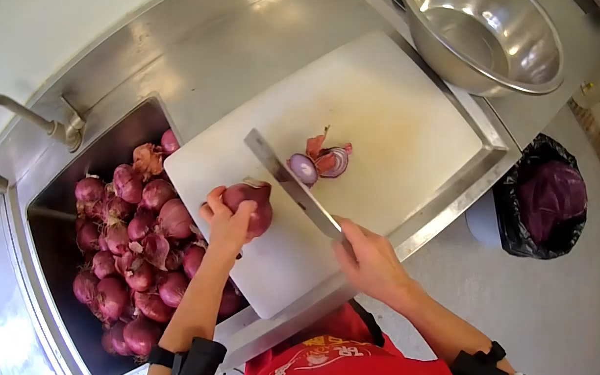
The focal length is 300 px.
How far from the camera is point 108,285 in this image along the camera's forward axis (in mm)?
573

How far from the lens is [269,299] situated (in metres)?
0.495

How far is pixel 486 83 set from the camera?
470 millimetres

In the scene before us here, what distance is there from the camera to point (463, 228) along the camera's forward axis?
135.8 cm

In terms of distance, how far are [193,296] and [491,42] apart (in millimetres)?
868

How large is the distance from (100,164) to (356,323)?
761 mm

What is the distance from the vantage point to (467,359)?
0.885 ft

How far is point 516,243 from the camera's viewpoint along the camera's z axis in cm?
86.1

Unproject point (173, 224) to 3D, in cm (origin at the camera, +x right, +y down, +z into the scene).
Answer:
(-27.4, 7.9, 60.7)

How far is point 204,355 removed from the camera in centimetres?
27.8

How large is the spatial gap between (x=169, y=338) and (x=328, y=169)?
0.373 m

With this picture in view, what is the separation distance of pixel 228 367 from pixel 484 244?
136.1cm

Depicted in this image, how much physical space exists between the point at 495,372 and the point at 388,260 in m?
0.205

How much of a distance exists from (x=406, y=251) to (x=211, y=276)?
346 mm

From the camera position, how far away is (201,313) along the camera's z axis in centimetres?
33.2

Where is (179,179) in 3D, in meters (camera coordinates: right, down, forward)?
(-0.228, -0.016, 0.537)

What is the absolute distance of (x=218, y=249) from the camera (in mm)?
377

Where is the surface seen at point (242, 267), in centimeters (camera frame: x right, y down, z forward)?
(-10.1, 14.0, 50.9)
